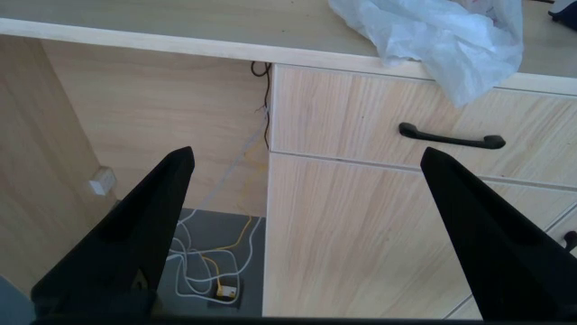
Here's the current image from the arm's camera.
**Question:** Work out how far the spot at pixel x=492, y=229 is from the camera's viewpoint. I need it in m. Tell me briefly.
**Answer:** The range from the camera to the spot at pixel x=492, y=229 is 0.086 m.

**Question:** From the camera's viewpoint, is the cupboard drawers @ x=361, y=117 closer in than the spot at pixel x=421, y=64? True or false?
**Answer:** False.

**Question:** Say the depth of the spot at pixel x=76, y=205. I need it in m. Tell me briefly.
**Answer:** The spot at pixel x=76, y=205 is at a depth of 1.055 m.

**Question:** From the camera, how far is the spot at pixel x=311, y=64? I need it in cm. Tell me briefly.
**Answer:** Seen from the camera, the spot at pixel x=311, y=64 lies at a depth of 31.9 cm.

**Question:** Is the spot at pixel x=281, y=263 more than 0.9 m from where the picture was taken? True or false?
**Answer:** False.

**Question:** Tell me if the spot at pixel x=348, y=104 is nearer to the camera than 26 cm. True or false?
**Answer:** False.

